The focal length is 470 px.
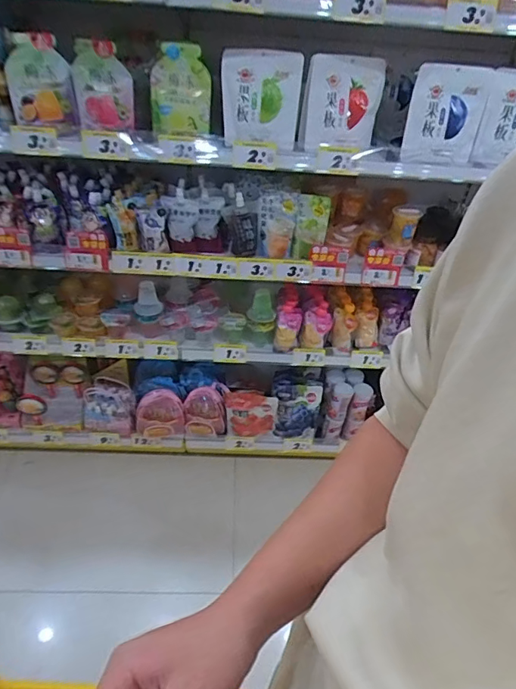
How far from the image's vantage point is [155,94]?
103.4 centimetres

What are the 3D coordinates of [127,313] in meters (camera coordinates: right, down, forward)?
(-0.388, -0.093, 1.394)

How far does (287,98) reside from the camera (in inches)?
41.64

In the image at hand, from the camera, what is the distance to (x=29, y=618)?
131.3 cm

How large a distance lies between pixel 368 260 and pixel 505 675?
1.152 meters

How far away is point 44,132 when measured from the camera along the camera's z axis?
3.462 feet

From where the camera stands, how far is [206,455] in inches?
67.64

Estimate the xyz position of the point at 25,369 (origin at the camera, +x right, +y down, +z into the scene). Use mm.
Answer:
(-798, 87, 1609)

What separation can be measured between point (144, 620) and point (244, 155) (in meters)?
1.300

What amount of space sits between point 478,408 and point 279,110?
1.029 meters

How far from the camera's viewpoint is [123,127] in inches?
41.82

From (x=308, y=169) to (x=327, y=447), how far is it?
94.3 centimetres

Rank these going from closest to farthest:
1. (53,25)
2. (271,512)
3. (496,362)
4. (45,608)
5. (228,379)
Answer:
(496,362) → (53,25) → (45,608) → (271,512) → (228,379)

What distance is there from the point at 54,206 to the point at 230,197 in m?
0.448

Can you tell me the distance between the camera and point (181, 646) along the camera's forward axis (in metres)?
0.299

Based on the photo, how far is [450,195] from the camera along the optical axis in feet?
4.731

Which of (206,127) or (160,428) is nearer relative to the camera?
(206,127)

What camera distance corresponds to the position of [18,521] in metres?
1.536

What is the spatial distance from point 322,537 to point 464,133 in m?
1.061

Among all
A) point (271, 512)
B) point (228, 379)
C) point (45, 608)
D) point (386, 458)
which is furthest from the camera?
point (228, 379)

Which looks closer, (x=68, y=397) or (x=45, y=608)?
(x=45, y=608)

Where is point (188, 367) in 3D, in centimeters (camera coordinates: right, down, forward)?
(-23.9, 8.0, 161.9)

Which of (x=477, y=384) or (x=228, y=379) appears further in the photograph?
(x=228, y=379)
